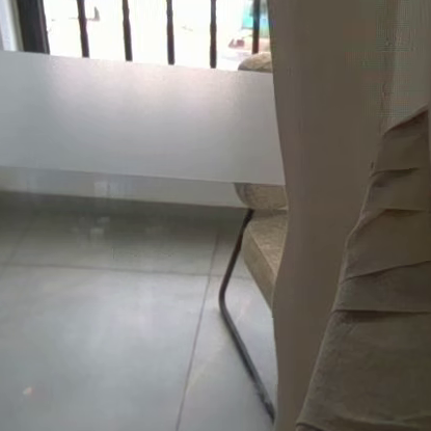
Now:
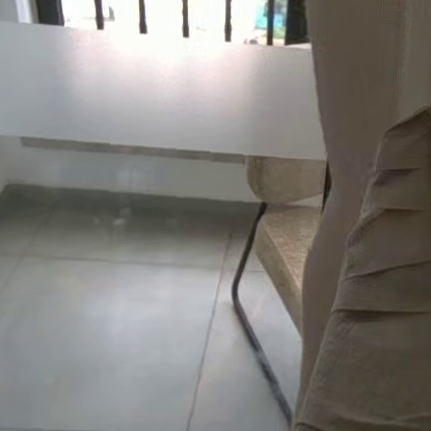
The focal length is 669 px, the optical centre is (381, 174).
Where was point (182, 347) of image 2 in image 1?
[168, 355]
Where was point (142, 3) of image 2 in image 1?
[126, 3]
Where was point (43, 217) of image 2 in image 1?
[25, 224]
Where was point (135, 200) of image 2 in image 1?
[119, 206]
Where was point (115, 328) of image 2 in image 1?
[100, 337]
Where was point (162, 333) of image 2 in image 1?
[148, 341]
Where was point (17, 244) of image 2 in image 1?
out of view
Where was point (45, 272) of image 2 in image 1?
[27, 280]
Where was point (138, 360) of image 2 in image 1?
[124, 369]
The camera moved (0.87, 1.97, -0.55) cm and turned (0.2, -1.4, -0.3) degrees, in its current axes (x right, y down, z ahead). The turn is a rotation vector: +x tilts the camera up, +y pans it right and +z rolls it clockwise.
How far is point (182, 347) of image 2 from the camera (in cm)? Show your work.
Same point in image 1: (168, 355)
Lens distortion: small
With the camera's turn undone = (168, 355) rotated by (-0.2, 1.4, 0.3) degrees = (185, 355)
Parallax in y = 355 − 347 = 8 px, too small to triangulate
Depth ≈ 174.0 cm
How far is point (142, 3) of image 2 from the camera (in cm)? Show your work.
Same point in image 1: (126, 3)
Lens distortion: small
With the camera's turn undone = (126, 3) rotated by (-0.2, 1.4, 0.3) degrees = (146, 6)
Parallax in x = 146 − 142 = 4 px, too small to triangulate
Depth ≈ 193.8 cm
